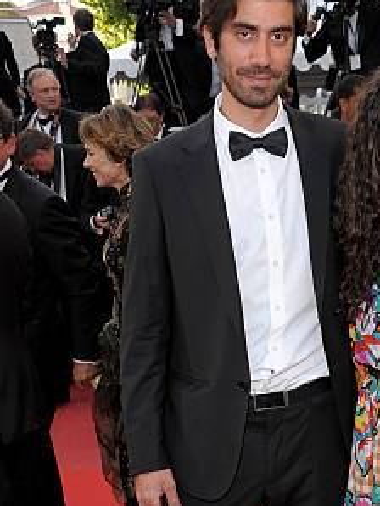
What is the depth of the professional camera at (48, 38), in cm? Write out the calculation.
Endpoints: (58, 15), (48, 67)
Actual span ~ 41.8 cm
Apparent span = sqrt((58 - 48)**2 + (67 - 15)**2) = 53 px
Focal length ~ 1240 px
Distance = focal length * actual span / apparent span = 1240 * 41.8 / 53 = 978.0 cm
